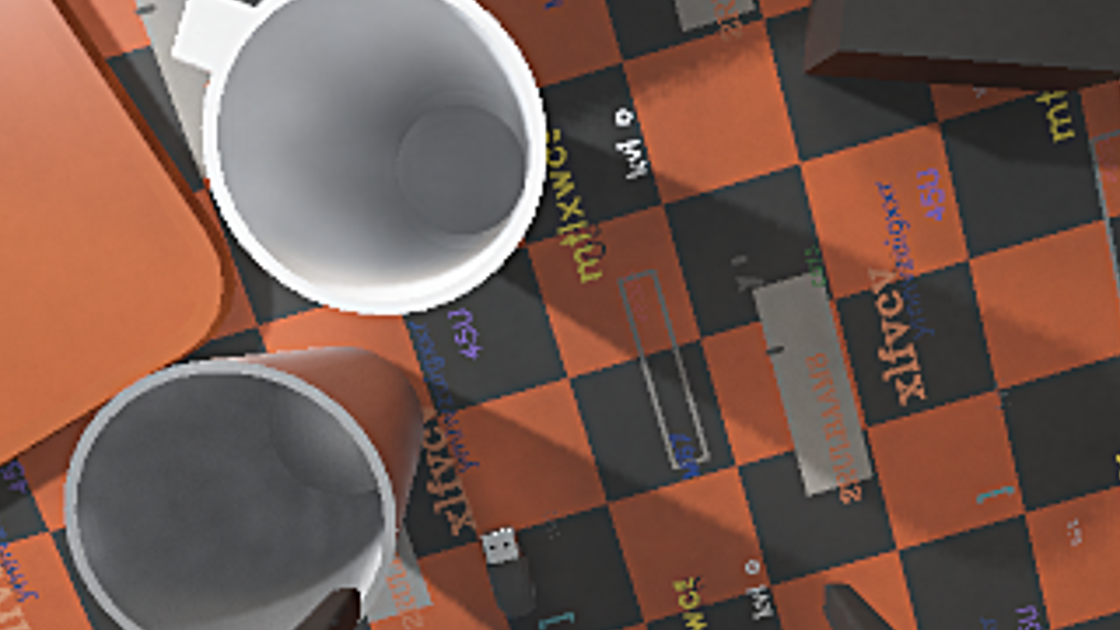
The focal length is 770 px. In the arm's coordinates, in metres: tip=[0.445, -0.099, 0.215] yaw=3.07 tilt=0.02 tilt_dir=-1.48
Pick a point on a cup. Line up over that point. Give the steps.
Cup: pixel (376, 138)
Where the gripper would land: (594, 381)
Gap right in the image ≈ -0.070 m
Gap up in the image ≈ 0.087 m
Image right, in the arm's axes = (cos(yaw), sin(yaw)) = (cos(3.07), sin(3.07)) = (-0.997, 0.072)
Image up, in the arm's axes = (-sin(yaw), cos(yaw)) = (-0.072, -0.997)
Move = gap right × image right + gap up × image up = -0.070 × (-0.997, 0.072) + 0.087 × (-0.072, -0.997) = (0.064, -0.092) m
New position = tip + move = (0.445, -0.099) + (0.064, -0.092) = (0.509, -0.191) m
Length of the move = √(0.064² + (-0.092)²) = 0.112 m
Lined up already (within 0.02 m)? 0.112 ≥ 0.02, so no
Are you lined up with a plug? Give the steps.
Plug: pixel (509, 572)
Where the gripper would land: (594, 381)
Gap right in the image ≈ -0.033 m
Gap up in the image ≈ -0.072 m
Image right, in the arm's axes = (cos(yaw), sin(yaw)) = (cos(3.07), sin(3.07)) = (-0.997, 0.072)
Image up, in the arm's axes = (-sin(yaw), cos(yaw)) = (-0.072, -0.997)
Move = gap right × image right + gap up × image up = -0.033 × (-0.997, 0.072) + (-0.072) × (-0.072, -0.997) = (0.038, 0.069) m
New position = tip + move = (0.445, -0.099) + (0.038, 0.069) = (0.483, -0.030) m
Length of the move = √(0.038² + 0.069²) = 0.079 m
Lined up (within 0.02 m)? 0.079 ≥ 0.02, so no
